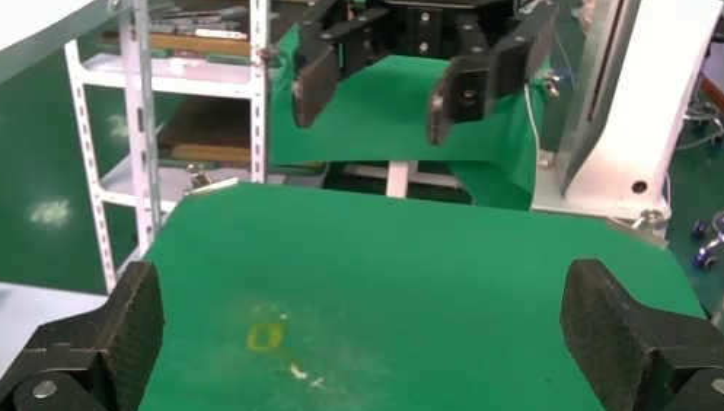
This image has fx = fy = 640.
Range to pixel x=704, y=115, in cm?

323.4 centimetres

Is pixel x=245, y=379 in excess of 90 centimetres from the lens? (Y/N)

N

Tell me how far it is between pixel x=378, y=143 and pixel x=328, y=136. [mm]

130 millimetres

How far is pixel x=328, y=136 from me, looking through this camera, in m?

1.653 metres

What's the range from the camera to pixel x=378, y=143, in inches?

64.4 inches

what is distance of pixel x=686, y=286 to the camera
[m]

0.724 metres

